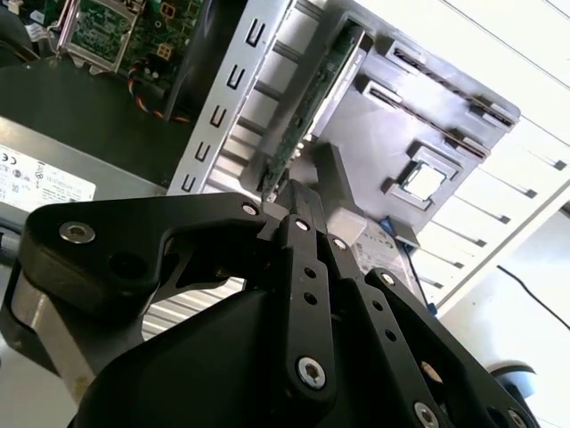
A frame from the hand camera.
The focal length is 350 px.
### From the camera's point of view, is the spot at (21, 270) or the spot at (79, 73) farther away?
The spot at (79, 73).

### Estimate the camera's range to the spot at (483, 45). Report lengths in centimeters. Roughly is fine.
32 cm.

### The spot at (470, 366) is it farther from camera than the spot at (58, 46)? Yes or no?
No.

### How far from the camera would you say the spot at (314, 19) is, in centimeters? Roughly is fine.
31 cm.

